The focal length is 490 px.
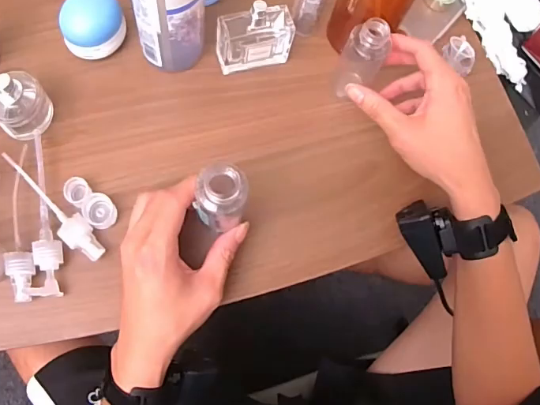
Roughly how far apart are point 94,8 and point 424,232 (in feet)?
1.19

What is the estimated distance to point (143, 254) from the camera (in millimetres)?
336

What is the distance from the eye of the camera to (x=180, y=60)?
43.5 cm

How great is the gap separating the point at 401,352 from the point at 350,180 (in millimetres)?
296

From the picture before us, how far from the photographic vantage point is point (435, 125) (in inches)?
14.71

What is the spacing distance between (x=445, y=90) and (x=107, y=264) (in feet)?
1.05

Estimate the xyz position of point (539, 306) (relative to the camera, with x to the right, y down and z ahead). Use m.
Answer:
(0.720, 0.309, 1.163)

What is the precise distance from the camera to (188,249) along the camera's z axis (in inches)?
14.83

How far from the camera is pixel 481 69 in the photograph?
0.51 meters

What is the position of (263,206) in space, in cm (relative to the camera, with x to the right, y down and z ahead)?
(-0.5, 0.3, 43.5)

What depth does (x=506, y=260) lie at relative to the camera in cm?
37.4

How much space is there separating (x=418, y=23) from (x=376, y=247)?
27.4 centimetres

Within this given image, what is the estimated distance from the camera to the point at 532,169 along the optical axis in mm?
474

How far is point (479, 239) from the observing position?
374mm

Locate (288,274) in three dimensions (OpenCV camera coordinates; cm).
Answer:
(1.6, 6.4, 43.1)

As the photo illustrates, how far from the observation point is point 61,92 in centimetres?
43.9
